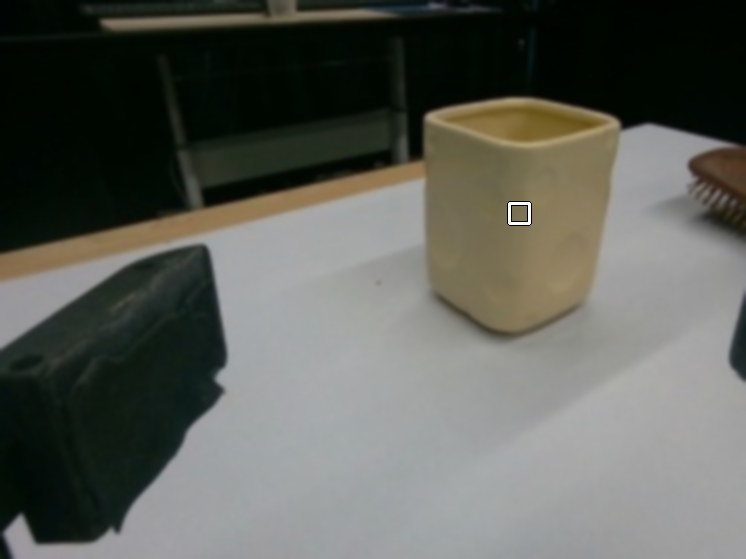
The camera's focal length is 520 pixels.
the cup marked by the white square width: 9.9 cm
